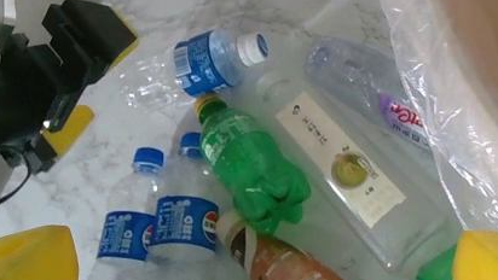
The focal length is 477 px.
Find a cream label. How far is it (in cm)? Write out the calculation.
Pixel: (343, 157)
Edges: (323, 174), (354, 145)
Size in the image = √((354 − 323)² + (174 − 145)²) = 42 px
Actual size ≈ 3.2 cm
Distance = focal length × actual size ÷ size in the image = 477 × 3.2 ÷ 42 = 36.3 cm
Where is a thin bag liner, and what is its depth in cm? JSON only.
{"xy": [421, 42], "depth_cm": 11.1}
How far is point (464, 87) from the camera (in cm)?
10.0
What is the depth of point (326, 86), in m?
0.41
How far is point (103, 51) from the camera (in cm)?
33.7
